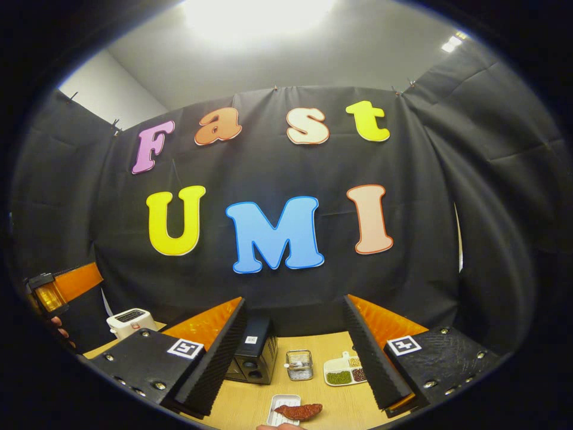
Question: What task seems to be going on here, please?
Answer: A gripper seems to be about to handle food-like items on a table.

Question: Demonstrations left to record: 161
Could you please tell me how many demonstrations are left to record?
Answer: 161 demonstrations

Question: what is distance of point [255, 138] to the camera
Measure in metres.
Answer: Approximately 0.748 m.

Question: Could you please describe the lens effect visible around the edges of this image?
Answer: Fisheye distortion with dark corners

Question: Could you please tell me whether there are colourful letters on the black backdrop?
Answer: Yes, there are.

